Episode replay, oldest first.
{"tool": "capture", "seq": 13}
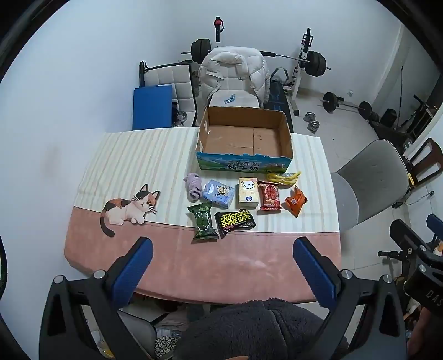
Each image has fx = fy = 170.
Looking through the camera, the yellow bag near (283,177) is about 59.9 cm away.
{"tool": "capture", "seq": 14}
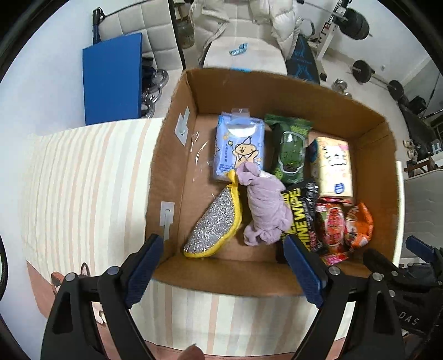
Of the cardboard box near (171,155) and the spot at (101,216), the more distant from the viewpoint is the spot at (101,216).
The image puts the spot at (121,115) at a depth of 56.1 cm.
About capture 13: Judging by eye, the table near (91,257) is 49.2 cm from the camera.
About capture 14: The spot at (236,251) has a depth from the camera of 24.6 cm.
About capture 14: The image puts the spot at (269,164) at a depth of 25.4 cm.
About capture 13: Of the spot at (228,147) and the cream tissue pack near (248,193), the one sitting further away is the spot at (228,147).
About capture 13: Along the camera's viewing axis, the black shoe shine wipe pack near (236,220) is 54.1 cm out.
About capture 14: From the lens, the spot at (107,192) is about 27.3 cm away.
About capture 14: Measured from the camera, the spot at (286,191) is 22.6 cm away.
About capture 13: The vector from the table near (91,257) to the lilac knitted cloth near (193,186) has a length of 53.0 cm.
